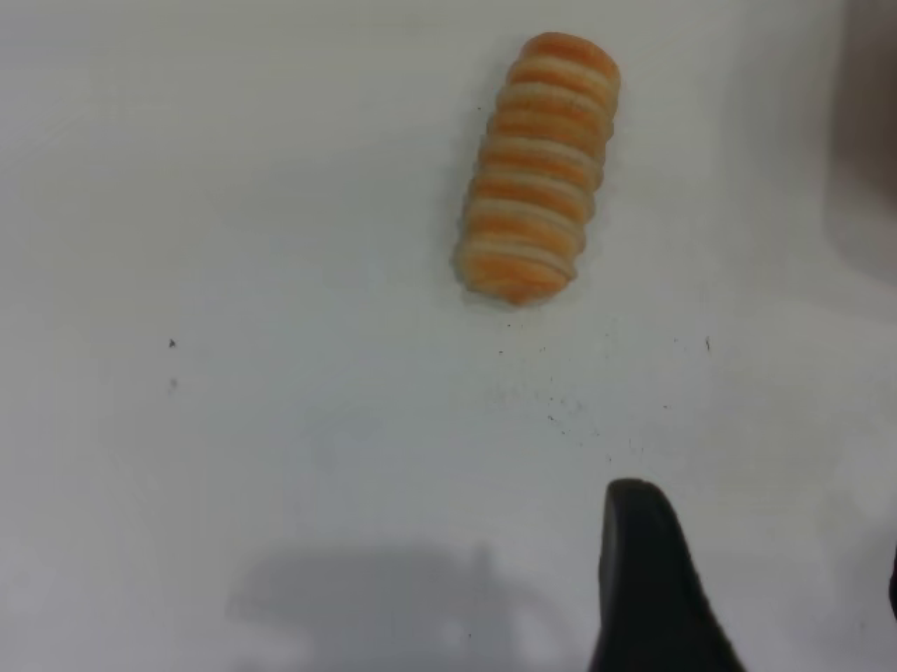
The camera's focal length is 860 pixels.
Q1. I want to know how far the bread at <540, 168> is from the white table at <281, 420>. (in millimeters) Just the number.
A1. 179

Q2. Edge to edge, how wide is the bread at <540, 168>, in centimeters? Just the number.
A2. 6.4

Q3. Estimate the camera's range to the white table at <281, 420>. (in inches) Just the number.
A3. 16.7

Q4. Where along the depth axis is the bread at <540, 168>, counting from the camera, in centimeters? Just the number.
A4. 42.6

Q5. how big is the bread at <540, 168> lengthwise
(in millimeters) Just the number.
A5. 145

